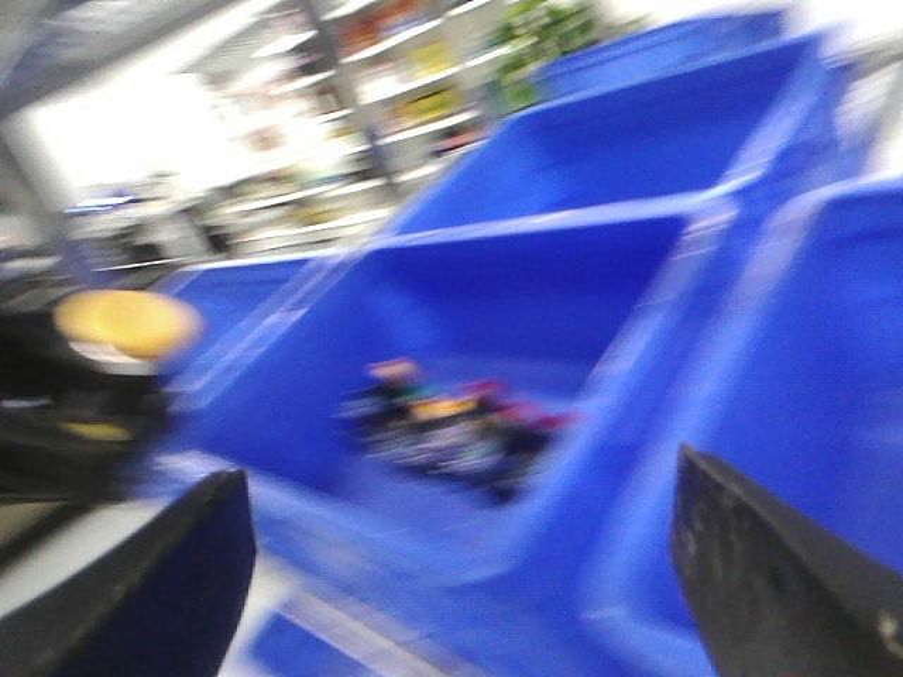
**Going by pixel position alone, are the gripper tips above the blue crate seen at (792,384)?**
no

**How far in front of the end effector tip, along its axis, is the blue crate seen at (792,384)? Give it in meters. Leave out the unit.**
0.252

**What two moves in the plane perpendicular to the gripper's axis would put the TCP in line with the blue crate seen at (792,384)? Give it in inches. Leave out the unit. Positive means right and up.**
7.3, -3.8

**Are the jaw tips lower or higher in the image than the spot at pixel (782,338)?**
lower

